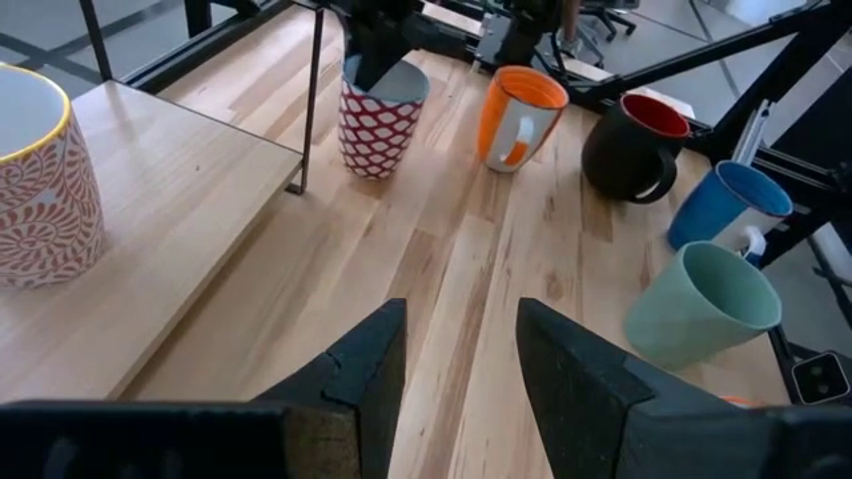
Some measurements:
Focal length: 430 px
To slide the red-and-white patterned mug near column 380, row 112 away from the orange-rimmed white ceramic mug near column 515, row 119, which way do I push it, left or right, from the camera's view?
left
To move the view from the orange-rimmed white ceramic mug near column 515, row 119 over to the red-and-white patterned mug near column 380, row 112, should the camera pan right or left?
left
